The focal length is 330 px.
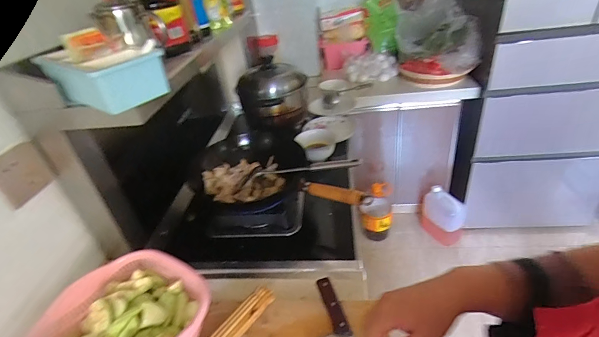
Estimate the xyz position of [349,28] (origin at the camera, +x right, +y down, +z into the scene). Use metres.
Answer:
(0.252, -0.702, 1.651)

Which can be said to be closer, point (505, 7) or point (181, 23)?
point (181, 23)

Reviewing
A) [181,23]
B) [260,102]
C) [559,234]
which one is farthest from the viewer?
[559,234]

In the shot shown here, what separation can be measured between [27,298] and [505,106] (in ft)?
5.373

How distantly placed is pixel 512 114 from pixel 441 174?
0.460 m

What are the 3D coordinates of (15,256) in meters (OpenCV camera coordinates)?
(-0.497, 0.154, 0.576)

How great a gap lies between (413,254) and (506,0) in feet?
3.797

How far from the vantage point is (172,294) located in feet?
1.912

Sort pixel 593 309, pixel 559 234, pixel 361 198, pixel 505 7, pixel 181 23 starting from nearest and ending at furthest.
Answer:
pixel 593 309 → pixel 361 198 → pixel 181 23 → pixel 505 7 → pixel 559 234

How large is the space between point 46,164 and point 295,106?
69.3cm

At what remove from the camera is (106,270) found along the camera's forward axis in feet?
2.043

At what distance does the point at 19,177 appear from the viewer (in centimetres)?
57.9

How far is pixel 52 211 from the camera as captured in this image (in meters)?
0.634

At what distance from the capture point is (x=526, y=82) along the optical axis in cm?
128.4

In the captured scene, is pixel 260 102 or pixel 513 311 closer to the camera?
pixel 513 311

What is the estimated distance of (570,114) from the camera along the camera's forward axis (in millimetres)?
1430

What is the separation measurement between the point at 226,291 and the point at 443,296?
50.3 centimetres

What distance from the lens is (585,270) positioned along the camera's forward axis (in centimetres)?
35.2

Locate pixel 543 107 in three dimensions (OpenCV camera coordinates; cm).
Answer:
(104.2, -26.0, 140.0)

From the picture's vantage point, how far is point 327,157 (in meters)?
1.073

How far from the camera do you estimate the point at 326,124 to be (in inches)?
49.94

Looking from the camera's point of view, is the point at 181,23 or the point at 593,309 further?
the point at 181,23

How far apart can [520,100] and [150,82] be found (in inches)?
56.20
